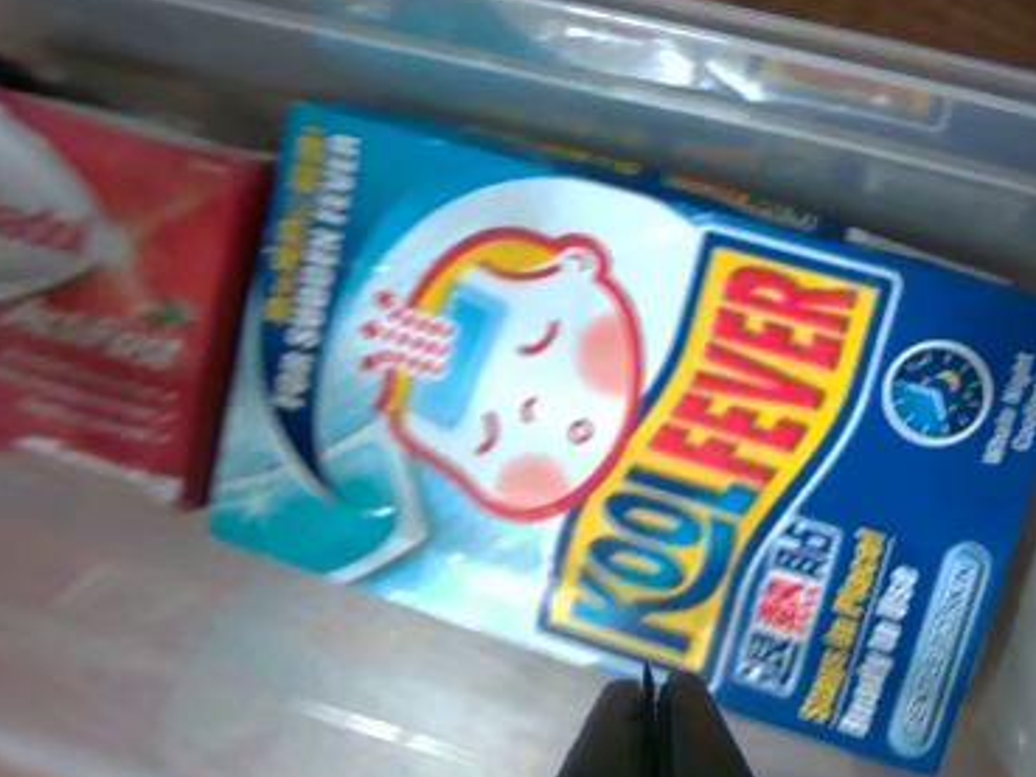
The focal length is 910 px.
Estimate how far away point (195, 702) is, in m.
0.246
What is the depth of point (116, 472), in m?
0.202
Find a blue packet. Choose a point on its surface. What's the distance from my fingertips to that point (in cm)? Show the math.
Where the fingertips would meet: at (649, 748), depth ≈ 9.5 cm
Blue packet: at (644, 427), depth ≈ 19.0 cm
Forward = object depth - fingertip depth = 19.0 - 9.5 = 9.5 cm
Right of the fingertips ≈ -0.1 cm
Down from the fingertips ≈ -3.2 cm
Straight-line distance = √(forward² + right² + down²) = √(9.5² + (-0.1)² + (-3.2)²) = 10.0 cm
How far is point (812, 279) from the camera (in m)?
0.183
